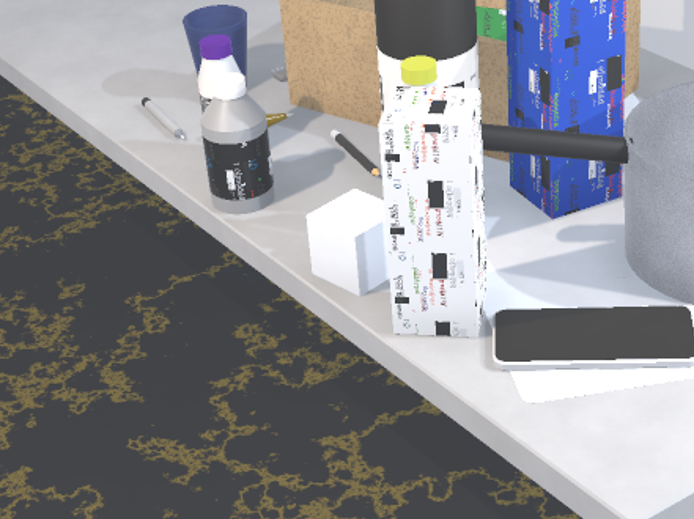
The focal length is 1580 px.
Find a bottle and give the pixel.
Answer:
(236, 148)

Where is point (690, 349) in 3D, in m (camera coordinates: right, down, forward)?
(0.265, 0.070, 1.222)

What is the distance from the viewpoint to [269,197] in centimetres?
148.3

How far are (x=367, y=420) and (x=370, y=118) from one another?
0.79 metres

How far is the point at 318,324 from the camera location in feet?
8.29

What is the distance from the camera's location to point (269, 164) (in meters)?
1.47

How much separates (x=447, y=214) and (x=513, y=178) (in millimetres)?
265

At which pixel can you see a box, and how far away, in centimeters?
(435, 209), 121.6 centimeters

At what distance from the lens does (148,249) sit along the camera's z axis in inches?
109.02

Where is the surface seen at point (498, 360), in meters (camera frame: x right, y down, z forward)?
(0.118, 0.079, 1.230)

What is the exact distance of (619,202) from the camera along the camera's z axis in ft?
4.72

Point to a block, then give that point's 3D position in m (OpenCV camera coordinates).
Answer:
[350,242], at (0.003, -0.014, 1.316)

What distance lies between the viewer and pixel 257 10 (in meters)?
1.89

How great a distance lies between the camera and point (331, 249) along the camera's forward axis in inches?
52.74

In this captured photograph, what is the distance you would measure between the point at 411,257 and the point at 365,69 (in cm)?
38.3

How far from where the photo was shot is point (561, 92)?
1359mm

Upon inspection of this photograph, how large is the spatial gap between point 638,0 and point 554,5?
292mm
